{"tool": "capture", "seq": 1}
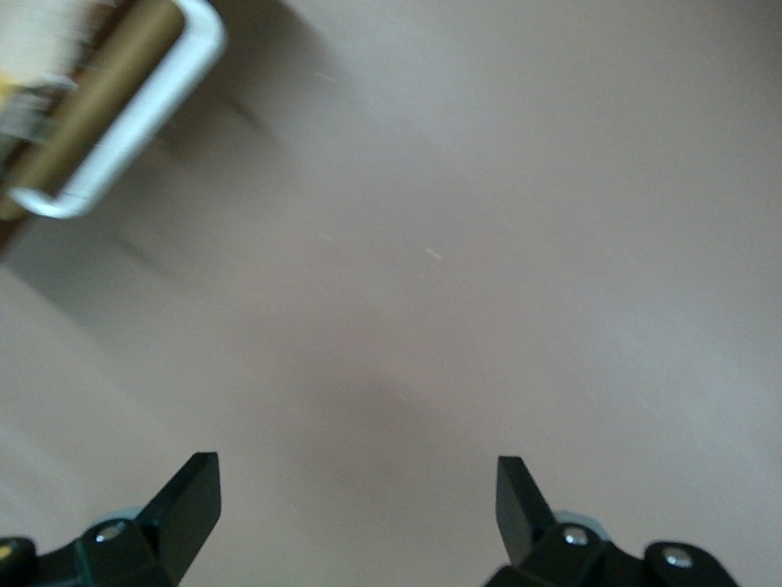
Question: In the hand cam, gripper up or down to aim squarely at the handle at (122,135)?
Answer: up

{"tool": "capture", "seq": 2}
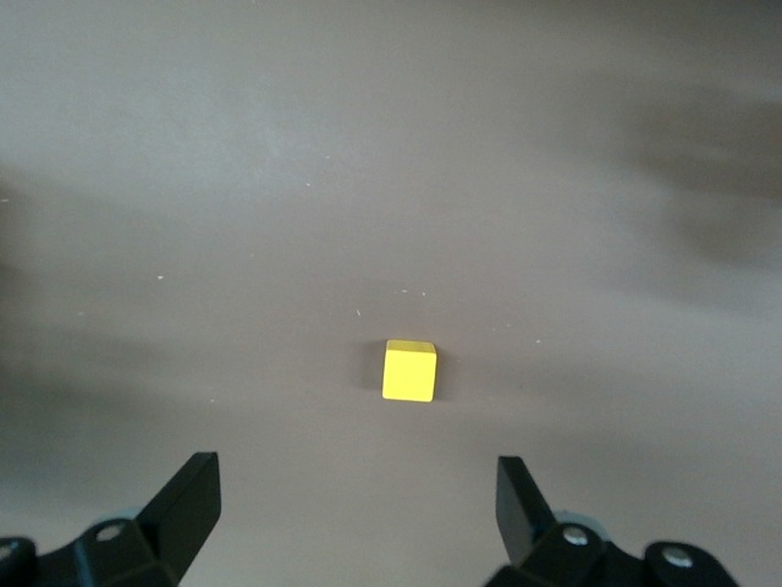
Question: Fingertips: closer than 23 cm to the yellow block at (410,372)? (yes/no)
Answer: no

